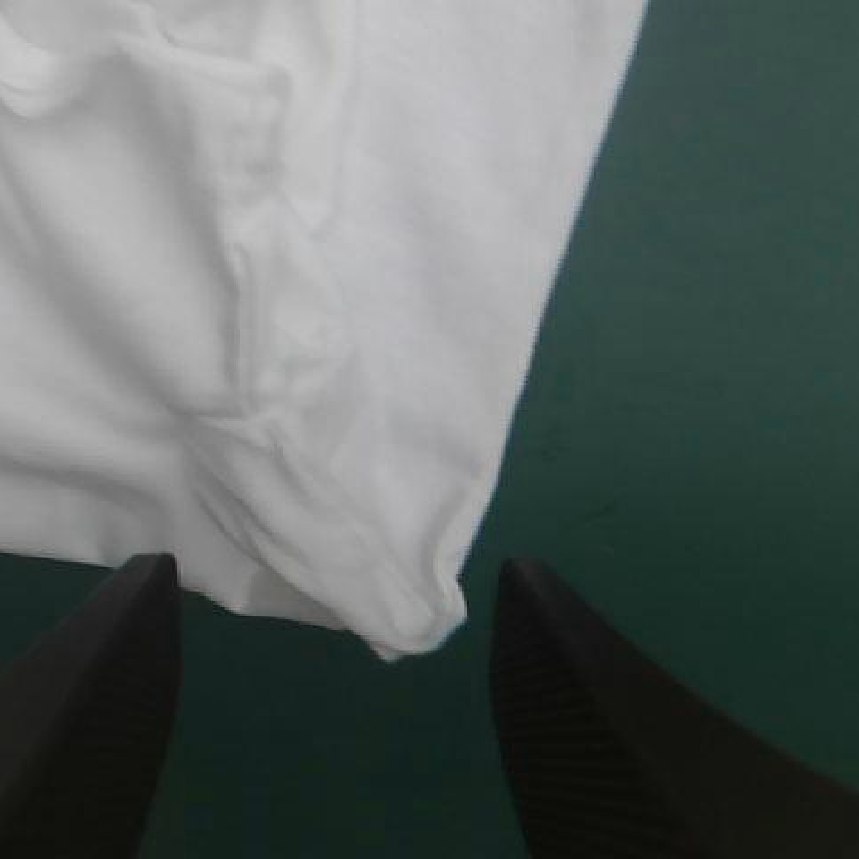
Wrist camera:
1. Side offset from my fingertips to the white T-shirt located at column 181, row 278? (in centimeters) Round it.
4 left
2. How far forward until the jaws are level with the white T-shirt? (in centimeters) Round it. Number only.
10
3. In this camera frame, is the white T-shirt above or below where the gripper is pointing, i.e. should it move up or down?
up
